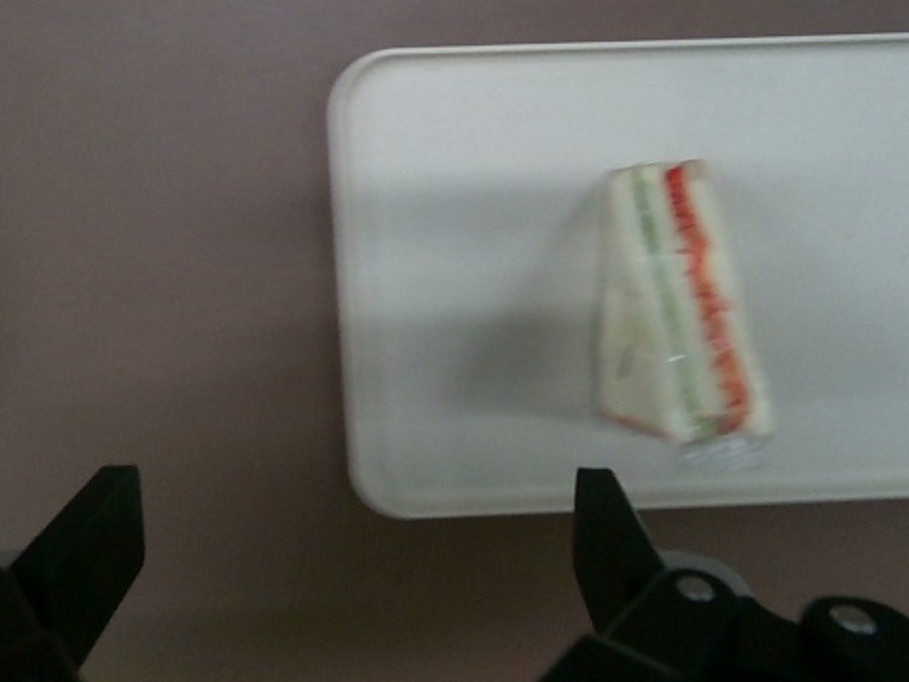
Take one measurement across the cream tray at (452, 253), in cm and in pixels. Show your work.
Actual size ≈ 26.5 cm
Edge pixels: (672, 42), (686, 505)
Size in pixels = √((686 - 672)² + (505 - 42)²) = 463 px
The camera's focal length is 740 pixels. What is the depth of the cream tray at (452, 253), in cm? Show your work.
Distance from the camera = focal length × actual size / size in pixels = 740 × 26.5 / 463 = 42.4 cm
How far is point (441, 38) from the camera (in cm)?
37.4
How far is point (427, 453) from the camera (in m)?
0.425
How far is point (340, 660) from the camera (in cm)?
46.1
